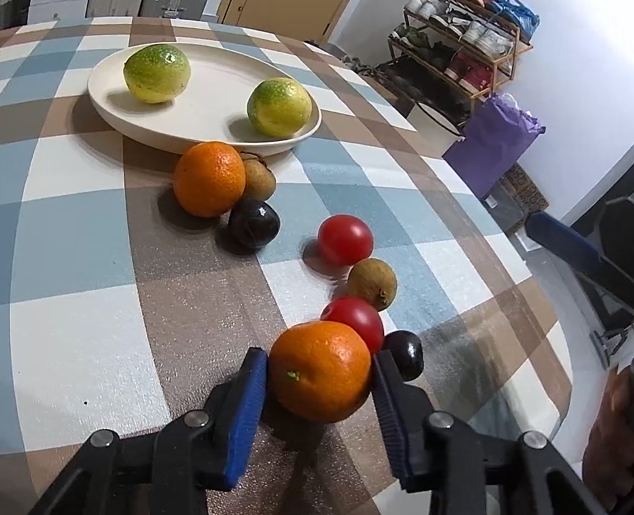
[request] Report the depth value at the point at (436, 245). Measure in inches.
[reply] 11.6 in
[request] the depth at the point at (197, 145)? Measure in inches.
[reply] 6.9 in
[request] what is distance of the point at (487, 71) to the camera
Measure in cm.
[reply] 132.9 cm
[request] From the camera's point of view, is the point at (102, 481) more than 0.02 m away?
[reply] Yes
